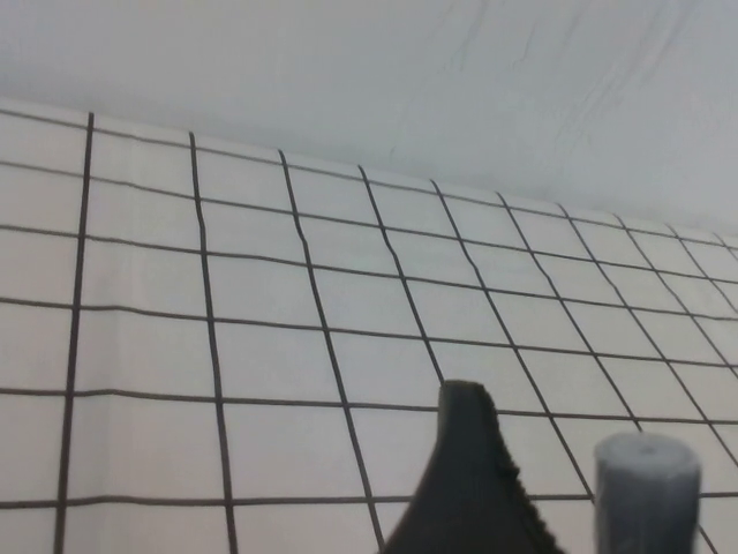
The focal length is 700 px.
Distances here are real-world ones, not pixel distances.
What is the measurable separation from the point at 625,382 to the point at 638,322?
0.201ft

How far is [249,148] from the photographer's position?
388 mm

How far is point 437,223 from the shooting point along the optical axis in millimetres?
402

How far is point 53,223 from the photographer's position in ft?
0.963

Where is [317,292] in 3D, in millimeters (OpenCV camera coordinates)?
(-20, 3, 318)

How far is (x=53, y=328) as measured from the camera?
25.2 centimetres

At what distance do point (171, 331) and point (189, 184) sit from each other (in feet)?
0.345

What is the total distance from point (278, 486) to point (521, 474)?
99 mm

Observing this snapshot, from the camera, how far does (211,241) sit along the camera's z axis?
1.050 ft

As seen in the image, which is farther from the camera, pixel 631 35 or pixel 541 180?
pixel 541 180

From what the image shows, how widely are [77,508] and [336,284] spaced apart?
0.510 feet

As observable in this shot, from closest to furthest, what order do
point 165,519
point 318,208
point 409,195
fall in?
point 165,519, point 318,208, point 409,195

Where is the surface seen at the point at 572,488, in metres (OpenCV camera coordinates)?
(0.083, 0.080, 0.278)

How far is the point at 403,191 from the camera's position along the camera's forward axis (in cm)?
41.5

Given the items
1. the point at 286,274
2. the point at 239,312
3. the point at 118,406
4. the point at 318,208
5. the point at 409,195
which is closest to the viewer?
the point at 118,406

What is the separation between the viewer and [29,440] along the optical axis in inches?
8.50

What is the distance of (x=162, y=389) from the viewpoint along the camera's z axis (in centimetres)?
24.7

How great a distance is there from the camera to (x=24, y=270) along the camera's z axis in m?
0.268

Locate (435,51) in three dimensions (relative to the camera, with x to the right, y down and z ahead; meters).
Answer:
(0.039, -0.124, 0.372)

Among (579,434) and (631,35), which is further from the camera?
(631,35)

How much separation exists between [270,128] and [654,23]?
219 mm

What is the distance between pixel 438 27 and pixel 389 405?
0.661 ft

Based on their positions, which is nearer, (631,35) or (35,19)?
(35,19)
